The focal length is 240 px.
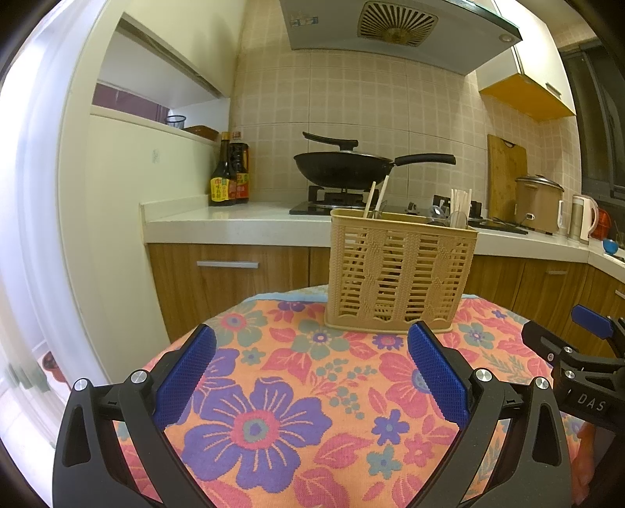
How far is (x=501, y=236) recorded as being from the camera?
0.446 meters

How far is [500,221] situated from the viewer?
36.98 inches

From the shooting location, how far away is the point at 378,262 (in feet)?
0.888

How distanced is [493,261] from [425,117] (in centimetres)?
80.1

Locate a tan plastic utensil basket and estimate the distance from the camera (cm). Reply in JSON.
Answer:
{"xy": [399, 274], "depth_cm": 27.2}

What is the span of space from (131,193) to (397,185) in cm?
100.9

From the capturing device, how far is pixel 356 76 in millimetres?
861

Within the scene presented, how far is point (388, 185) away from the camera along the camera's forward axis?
100.7 cm

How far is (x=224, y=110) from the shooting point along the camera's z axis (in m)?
0.895

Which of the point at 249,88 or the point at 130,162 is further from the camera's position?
the point at 249,88

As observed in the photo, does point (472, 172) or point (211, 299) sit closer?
point (211, 299)

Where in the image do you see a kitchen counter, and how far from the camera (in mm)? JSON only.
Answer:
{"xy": [234, 219], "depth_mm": 464}

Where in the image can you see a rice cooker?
(539, 203)

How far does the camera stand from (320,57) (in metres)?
0.834

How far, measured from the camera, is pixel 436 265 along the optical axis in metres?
0.263

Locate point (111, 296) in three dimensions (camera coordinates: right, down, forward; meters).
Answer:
(-0.419, 0.078, 0.366)

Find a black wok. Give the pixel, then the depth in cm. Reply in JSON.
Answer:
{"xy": [344, 166], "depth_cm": 62.3}

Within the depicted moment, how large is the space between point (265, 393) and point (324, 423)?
0.063 m

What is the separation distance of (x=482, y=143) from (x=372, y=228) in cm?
118.5

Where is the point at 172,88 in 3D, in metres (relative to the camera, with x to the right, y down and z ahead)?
(-0.559, -0.684, 0.658)

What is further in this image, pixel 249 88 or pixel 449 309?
pixel 249 88

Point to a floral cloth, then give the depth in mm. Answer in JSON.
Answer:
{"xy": [297, 391], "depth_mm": 204}
